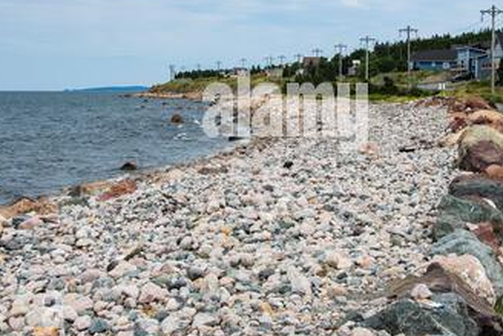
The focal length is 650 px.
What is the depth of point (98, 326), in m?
8.199
